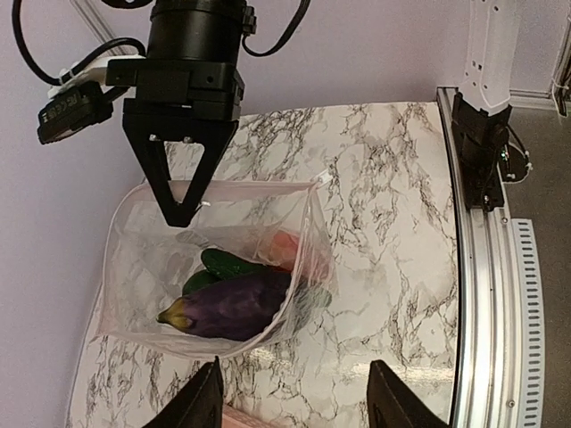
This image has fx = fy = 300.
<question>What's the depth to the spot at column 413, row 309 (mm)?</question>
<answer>385 mm or so.</answer>
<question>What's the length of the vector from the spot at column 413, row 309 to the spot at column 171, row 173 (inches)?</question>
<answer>Around 23.9 in.</answer>
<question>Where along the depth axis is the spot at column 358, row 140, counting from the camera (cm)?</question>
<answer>Around 56.7 cm.</answer>
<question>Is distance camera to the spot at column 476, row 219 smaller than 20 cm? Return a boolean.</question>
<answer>false</answer>
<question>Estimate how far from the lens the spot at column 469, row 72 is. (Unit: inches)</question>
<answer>It's 12.6 in away.</answer>
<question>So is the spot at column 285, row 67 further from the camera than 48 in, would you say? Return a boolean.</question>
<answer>false</answer>
